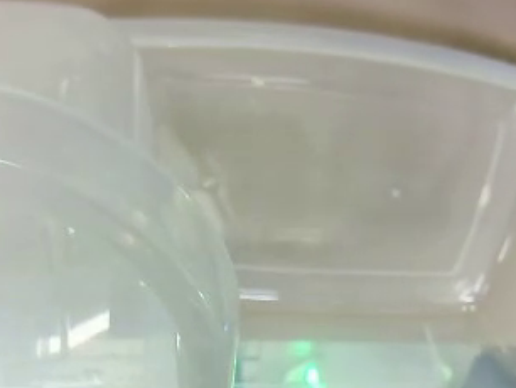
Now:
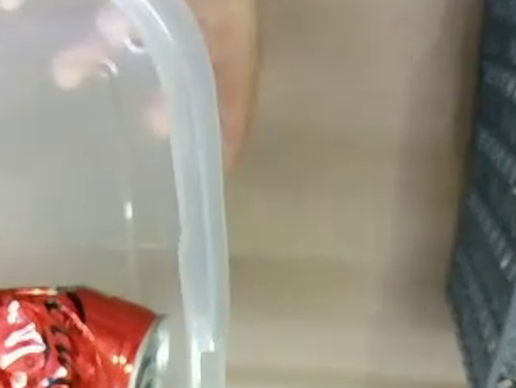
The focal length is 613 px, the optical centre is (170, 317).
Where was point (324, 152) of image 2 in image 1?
out of view
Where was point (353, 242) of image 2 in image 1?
out of view
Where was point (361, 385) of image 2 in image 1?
[295, 9]
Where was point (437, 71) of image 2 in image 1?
out of view
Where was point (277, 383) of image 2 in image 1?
[182, 8]
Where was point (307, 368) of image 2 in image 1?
out of view
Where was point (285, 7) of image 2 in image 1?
out of view
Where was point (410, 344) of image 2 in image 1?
out of view
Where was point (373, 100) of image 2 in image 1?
out of view
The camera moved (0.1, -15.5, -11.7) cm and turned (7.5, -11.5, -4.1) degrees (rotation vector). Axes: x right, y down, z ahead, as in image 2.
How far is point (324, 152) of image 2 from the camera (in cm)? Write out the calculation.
Same point in image 1: out of view, so can't triangulate
Estimated depth ~ 31.7 cm
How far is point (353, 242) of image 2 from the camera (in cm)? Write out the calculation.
Same point in image 1: out of view, so can't triangulate
Estimated depth ~ 34.1 cm
